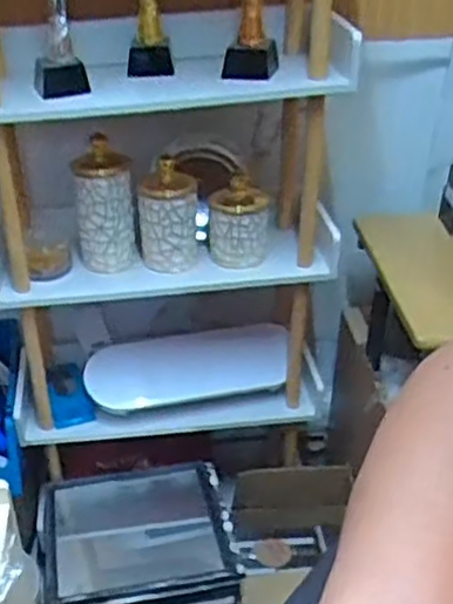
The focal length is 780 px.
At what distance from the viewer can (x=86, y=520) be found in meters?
1.619

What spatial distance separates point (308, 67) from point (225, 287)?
1.277 feet

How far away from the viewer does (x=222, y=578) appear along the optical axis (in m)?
1.374

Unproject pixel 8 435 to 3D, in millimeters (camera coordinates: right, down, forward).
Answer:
(-434, 266, 1506)

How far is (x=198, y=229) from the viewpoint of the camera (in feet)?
4.770

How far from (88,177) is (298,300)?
0.559 m

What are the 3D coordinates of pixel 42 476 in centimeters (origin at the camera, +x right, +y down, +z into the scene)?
(-38.1, 36.2, 156.1)

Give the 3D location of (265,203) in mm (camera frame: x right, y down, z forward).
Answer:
(69, -176, 1526)

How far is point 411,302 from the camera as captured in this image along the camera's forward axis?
4.471 feet

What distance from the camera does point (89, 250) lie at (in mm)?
1420

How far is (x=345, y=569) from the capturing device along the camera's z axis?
0.283 metres

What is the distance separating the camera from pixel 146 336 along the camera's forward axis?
70.73 inches

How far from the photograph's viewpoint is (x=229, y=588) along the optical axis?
1.386 m

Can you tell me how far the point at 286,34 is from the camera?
1.282 meters

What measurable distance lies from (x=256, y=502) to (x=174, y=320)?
44.3 centimetres

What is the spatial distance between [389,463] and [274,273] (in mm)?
1165
